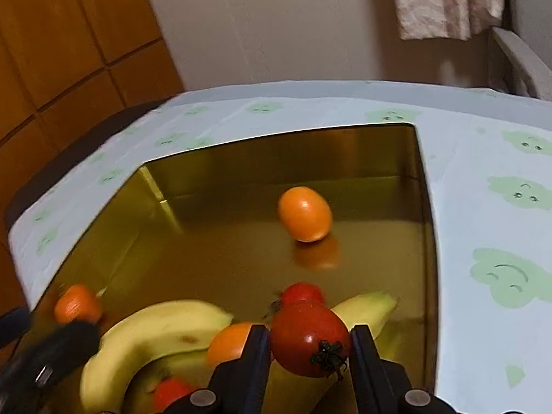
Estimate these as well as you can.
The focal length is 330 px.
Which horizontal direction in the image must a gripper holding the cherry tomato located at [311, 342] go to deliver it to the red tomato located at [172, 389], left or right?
left
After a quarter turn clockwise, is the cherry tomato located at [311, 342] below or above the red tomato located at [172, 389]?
below
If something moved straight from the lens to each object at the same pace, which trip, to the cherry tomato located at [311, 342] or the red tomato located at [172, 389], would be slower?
the red tomato
